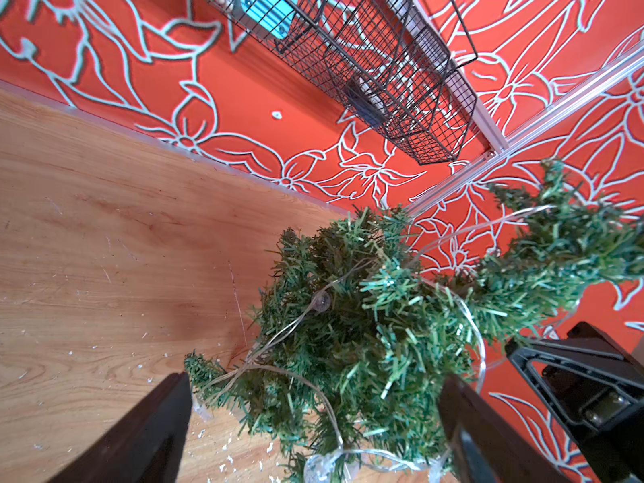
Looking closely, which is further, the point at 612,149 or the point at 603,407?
the point at 612,149

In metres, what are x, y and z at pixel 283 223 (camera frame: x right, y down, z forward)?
(-0.082, -0.038, 0.580)

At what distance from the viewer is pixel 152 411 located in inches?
3.00

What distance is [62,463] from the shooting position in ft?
0.76

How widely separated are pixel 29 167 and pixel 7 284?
0.14 m

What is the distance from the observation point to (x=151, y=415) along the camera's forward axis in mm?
75

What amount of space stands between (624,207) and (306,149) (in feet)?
2.26

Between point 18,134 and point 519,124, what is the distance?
0.97 meters

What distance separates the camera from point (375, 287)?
0.17 metres

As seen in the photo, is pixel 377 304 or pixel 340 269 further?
pixel 340 269

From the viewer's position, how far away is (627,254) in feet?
0.47

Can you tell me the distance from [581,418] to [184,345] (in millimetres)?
382

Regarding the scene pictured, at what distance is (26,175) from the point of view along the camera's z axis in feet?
1.00

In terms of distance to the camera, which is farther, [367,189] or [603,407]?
[367,189]

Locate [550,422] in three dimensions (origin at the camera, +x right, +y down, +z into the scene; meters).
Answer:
(0.511, 0.378, 0.626)

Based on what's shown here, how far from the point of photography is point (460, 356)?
6.49 inches

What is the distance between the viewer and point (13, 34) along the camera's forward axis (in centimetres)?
31.4

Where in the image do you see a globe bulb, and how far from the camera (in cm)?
(322, 301), 20.4 cm
